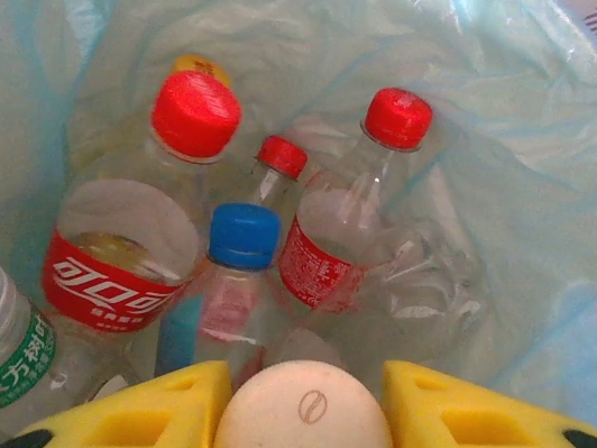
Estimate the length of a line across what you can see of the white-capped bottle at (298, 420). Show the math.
Real size ≈ 2.8 cm
Endpoints: (220, 420), (385, 420)
Size in the image = 385 - 220 = 165 px
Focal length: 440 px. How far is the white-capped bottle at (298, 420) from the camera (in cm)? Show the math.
Distance = focal length * real size / size in the image = 440 * 2.8 / 165 = 7.5 cm
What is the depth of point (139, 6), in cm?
18.4
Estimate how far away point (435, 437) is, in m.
0.062
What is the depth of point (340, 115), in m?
0.251
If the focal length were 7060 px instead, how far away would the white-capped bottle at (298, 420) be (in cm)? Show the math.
Distance = focal length * real size / size in the image = 7060 * 2.8 / 165 = 119.8 cm
